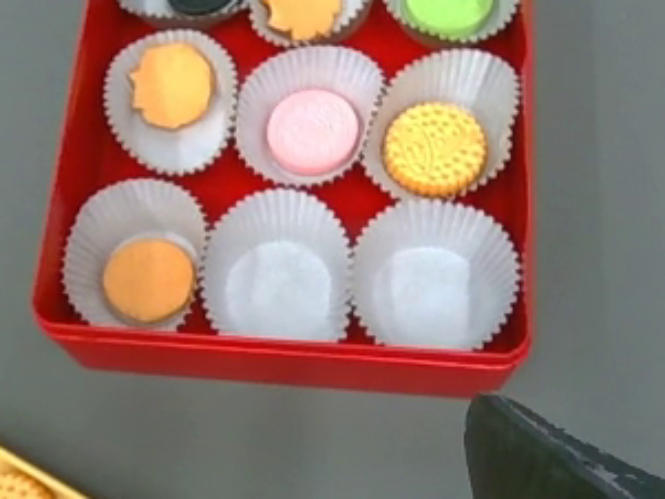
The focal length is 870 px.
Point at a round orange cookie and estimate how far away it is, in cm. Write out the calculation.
Pixel: (149, 279)
Edges: (102, 281), (195, 281)
Size in pixels = 195 - 102 = 93 px
True size ≈ 4.4 cm
Depth = focal length · true size / size in pixels = 870 · 4.4 / 93 = 41.2 cm
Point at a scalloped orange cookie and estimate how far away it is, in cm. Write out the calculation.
Pixel: (171, 85)
Edges: (142, 56), (201, 115)
Size in pixels = √((201 - 142)² + (115 - 56)²) = 83 px
True size ≈ 4.2 cm
Depth = focal length · true size / size in pixels = 870 · 4.2 / 83 = 44.0 cm
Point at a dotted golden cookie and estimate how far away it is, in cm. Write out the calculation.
Pixel: (431, 149)
Edges: (383, 150), (487, 150)
Size in pixels = 487 - 383 = 104 px
True size ≈ 4.7 cm
Depth = focal length · true size / size in pixels = 870 · 4.7 / 104 = 39.3 cm
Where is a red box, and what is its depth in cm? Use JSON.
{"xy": [283, 365], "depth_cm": 35.6}
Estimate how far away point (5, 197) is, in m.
0.438
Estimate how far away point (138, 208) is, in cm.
40.7
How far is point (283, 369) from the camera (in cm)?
36.3
